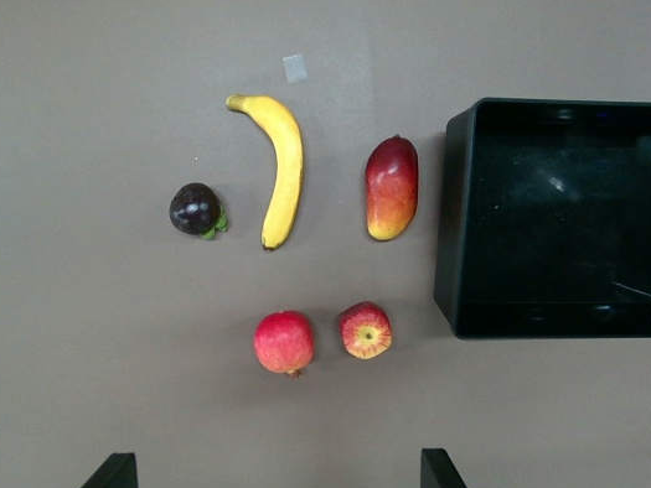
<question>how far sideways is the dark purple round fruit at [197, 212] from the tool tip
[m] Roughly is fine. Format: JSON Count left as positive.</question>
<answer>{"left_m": 0.12}</answer>
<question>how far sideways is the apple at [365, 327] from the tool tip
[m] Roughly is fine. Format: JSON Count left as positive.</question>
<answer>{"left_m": -0.07}</answer>
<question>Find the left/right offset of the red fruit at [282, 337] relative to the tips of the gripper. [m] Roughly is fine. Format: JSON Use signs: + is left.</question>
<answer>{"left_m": 0.03}</answer>
